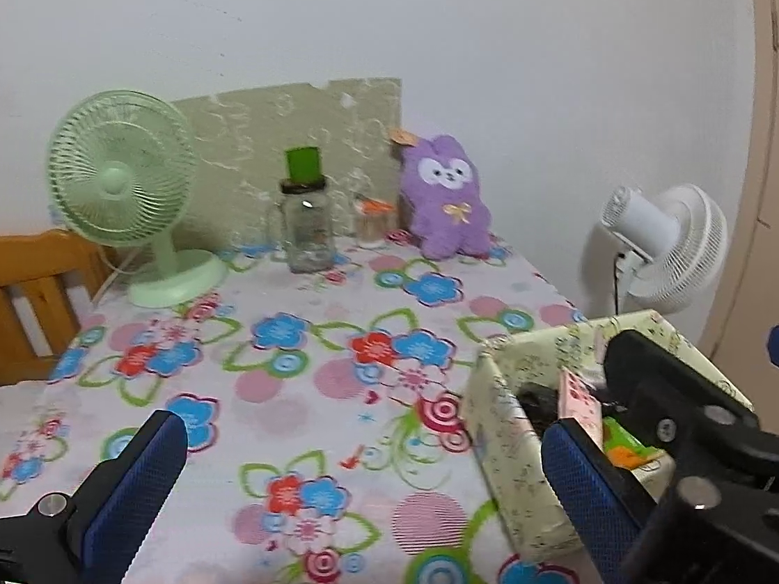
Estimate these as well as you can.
Based on the photo, is the purple plush rabbit too wide to grip with fingers that open to 0.08 m?
yes
If the robot picked up the purple plush rabbit, which way would it have to carry it in the image to reach the pale yellow fabric basket located at x=504, y=454, down or up?
down
The pale yellow fabric basket located at x=504, y=454 stays put; to reach it, must the purple plush rabbit move farther from the camera or closer to it?
closer
